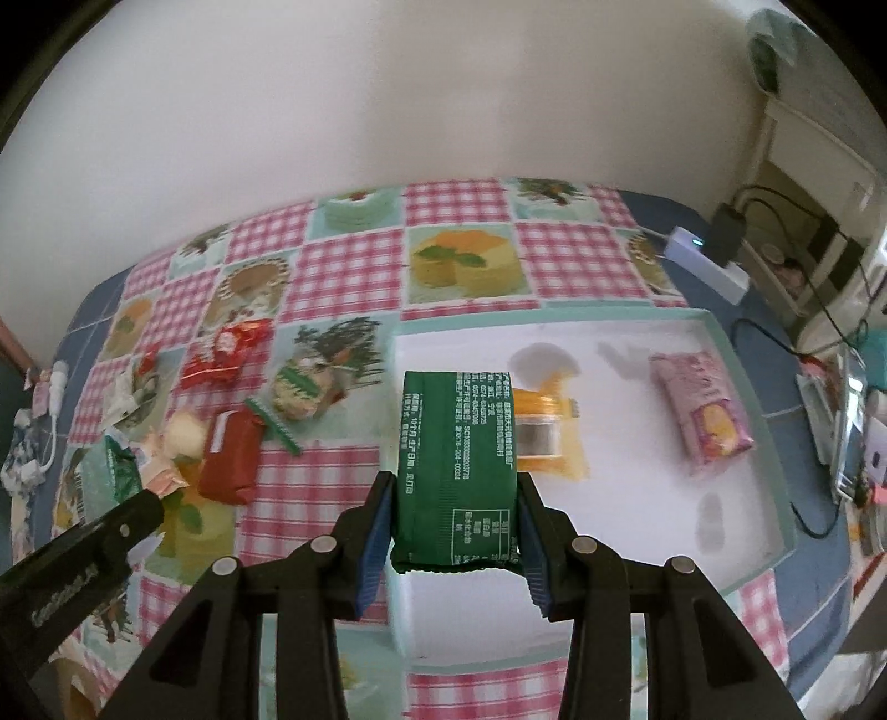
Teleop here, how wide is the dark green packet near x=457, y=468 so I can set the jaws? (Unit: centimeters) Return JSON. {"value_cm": 3.9}
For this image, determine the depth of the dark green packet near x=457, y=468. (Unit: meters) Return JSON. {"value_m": 0.109}
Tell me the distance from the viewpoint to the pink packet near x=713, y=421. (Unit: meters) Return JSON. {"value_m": 0.188}
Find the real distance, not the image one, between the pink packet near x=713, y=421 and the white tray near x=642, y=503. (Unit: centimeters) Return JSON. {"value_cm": 7.9}
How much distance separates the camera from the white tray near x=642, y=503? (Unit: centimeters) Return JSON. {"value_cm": 19.8}
